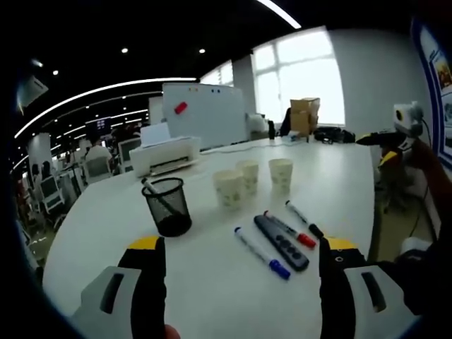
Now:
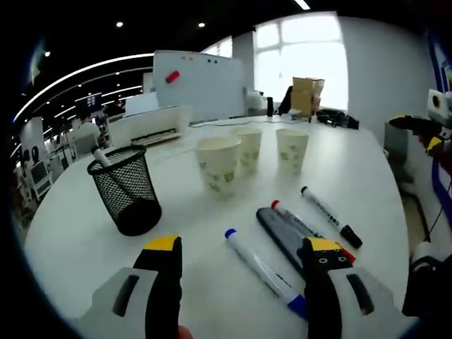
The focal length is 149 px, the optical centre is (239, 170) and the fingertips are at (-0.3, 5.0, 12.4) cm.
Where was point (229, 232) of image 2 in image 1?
[236, 229]
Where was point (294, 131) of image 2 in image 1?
[282, 161]
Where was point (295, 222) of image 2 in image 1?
[278, 222]
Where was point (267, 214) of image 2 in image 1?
[261, 219]
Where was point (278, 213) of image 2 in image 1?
[267, 218]
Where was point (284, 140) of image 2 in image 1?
[274, 169]
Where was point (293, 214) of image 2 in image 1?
[277, 218]
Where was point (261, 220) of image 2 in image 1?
[257, 223]
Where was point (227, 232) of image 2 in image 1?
[235, 229]
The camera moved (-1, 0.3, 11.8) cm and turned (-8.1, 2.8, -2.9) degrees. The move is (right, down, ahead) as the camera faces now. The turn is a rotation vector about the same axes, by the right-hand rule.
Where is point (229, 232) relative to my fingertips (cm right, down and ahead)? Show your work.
Match in image 1: (236, 229)
Lens distortion: small
With the camera's turn undone = (236, 229) rotated by (8.1, -2.8, 2.9) degrees = (227, 206)
Shift in y = 206 - 232 = -26 px
Pixels from centre = 206 - 170 = 36 px
Depth = (focal length * move down - pixels from centre * move ahead) / shift = (149 * 0.3 - 36 * 11.8) / (-26) = (44.7 - 424.8) / (-26) = -380.1 / (-26) = 14.6 cm
Right of the camera: about -1.0 cm
Down from the camera: about 6.6 cm
From the fingertips = (right, down, depth) - fingertips = (-1.0, 6.6, 14.6) - (-0.3, 5.0, 12.4) = (-0.7, 1.6, 2.2) cm
Is that point where the fingertips would close? no
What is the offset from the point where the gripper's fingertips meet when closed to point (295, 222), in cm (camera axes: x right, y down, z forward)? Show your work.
Match in image 1: (278, 222)
Lens distortion: small
With the camera's turn undone = (278, 222) rotated by (8.1, -2.8, 2.9) degrees = (267, 201)
Shift in x = 267 - 295 = -28 px
Pixels from centre = 267 - 239 = 28 px
Depth = (focal length * move right - pixels from centre * move ahead) / shift = (149 * (-1) - 28 * 11.8) / (-28) = (-149 - 330.4) / (-28) = -479.4 / (-28) = 17.1 cm
Right of the camera: about 7.2 cm
Down from the camera: about 6.6 cm
From the fingertips = (right, down, depth) - fingertips = (7.2, 6.6, 17.1) - (-0.3, 5.0, 12.4) = (7.5, 1.6, 4.7) cm
Is that point where the fingertips would close? no
